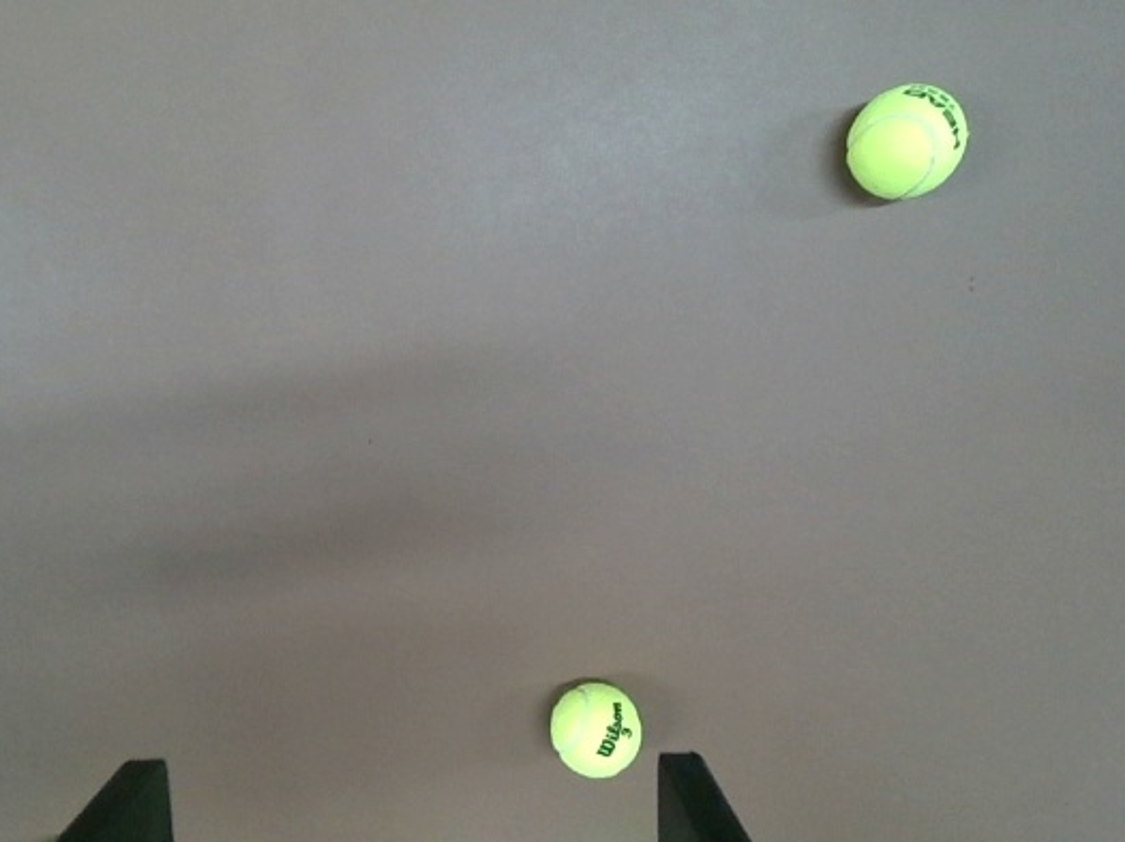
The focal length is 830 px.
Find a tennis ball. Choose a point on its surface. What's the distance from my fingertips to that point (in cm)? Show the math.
Where the fingertips would meet: pixel (415, 768), depth: about 16.4 cm
Tennis ball: pixel (905, 142), depth: about 48.9 cm
Forward = object depth - fingertip depth = 48.9 - 16.4 = 32.5 cm
Right of the fingertips: about 27.0 cm
Down from the fingertips: about -25.3 cm
Total distance = sqrt(forward^2 + right^2 + down^2) = sqrt(32.5^2 + 27.0^2 + (-25.3)^2) = 49.2 cm
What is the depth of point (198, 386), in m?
0.598
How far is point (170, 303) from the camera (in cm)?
58.2
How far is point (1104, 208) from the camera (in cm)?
54.5
